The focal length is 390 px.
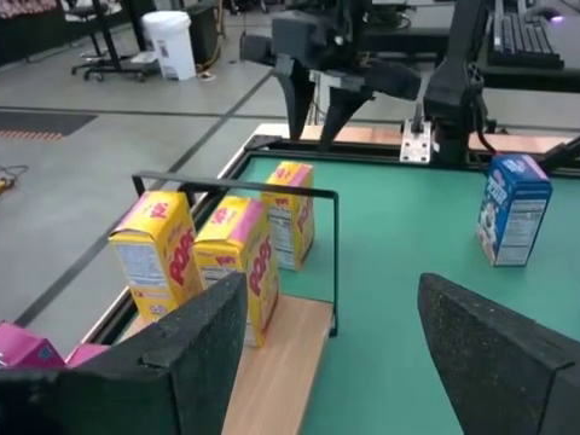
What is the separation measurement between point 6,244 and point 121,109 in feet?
6.140

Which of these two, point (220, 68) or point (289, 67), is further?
point (220, 68)

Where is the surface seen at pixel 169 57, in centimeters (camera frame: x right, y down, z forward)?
(-123.1, -164.2, 403.6)

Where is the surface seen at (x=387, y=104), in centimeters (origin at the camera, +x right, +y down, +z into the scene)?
(76.4, -88.6, 305.6)

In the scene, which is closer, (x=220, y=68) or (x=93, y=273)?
(x=93, y=273)

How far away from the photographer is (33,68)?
4.906 m

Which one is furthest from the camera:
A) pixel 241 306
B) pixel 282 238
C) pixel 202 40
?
pixel 202 40

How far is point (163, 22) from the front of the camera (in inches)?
150.34

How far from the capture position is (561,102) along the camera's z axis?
2.820 metres

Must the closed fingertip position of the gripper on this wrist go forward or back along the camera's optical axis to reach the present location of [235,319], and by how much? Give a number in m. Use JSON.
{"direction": "back", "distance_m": 0.018}

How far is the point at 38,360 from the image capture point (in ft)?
0.790

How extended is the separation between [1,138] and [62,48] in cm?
283.7

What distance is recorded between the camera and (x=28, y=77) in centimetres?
456.9

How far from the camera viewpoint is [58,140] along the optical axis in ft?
10.114

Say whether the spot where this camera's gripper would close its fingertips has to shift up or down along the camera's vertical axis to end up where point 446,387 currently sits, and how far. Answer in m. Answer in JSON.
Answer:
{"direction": "down", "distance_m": 0.019}

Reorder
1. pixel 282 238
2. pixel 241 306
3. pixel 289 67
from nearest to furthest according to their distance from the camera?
pixel 241 306 < pixel 289 67 < pixel 282 238

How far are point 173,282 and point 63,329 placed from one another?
4.928 ft

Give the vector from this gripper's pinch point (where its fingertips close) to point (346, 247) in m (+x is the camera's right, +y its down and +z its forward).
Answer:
(0.065, 0.021, 0.429)

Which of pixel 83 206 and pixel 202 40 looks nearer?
pixel 83 206

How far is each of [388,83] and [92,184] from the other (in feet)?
8.308

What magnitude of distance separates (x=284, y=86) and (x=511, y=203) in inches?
11.08

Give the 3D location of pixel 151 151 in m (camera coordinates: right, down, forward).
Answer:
(-0.988, -0.471, 2.818)

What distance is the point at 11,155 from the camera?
115.88 inches

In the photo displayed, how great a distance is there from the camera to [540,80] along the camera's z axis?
35.25 inches

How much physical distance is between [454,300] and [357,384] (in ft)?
1.065

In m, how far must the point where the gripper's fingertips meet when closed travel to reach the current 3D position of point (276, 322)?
0.293

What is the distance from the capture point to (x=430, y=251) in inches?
20.30
